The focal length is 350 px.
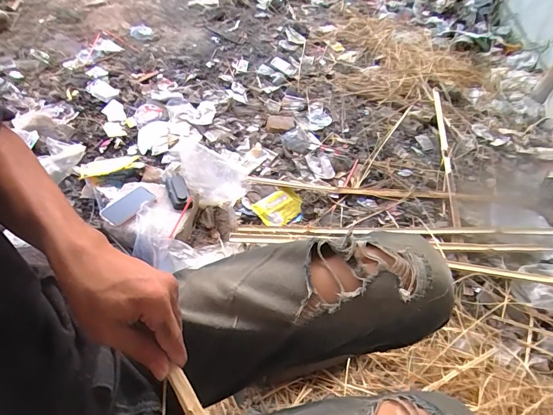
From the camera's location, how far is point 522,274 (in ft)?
3.056

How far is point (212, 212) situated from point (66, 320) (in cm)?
62.4

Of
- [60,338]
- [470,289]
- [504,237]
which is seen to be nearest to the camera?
[60,338]

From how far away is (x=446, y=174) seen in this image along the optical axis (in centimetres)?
114.4

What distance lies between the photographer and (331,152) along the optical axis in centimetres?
117.1

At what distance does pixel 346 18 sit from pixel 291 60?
19.13 inches

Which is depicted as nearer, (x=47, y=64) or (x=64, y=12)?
(x=47, y=64)

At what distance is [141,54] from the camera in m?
1.411

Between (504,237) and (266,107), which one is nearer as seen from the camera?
(504,237)

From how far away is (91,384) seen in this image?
35.7cm

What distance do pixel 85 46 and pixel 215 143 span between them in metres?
0.699

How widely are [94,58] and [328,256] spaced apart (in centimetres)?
137.5

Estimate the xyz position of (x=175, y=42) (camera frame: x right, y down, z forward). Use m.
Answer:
(-0.415, -0.678, 1.453)

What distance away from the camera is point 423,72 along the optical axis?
4.677ft

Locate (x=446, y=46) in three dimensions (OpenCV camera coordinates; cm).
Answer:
(76.8, -72.6, 159.9)

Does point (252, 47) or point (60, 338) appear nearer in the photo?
point (60, 338)

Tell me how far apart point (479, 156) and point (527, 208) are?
236 mm

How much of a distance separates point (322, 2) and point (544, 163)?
3.816 feet

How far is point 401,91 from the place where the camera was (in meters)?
1.350

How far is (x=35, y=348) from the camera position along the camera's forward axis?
35.3 centimetres

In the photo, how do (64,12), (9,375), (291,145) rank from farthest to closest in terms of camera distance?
(64,12) → (291,145) → (9,375)

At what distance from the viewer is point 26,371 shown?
13.29 inches

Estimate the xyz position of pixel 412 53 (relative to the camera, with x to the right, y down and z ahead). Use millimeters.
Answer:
(582, -656, 1509)
